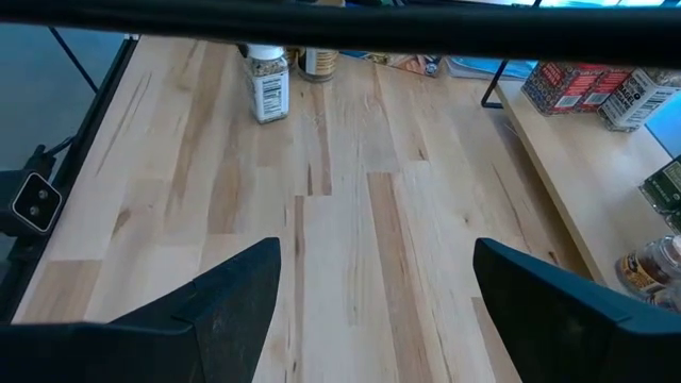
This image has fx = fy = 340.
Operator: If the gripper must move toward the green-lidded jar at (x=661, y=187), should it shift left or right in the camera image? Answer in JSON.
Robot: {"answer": "right"}
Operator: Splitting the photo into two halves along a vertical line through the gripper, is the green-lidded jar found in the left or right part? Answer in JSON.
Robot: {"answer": "right"}
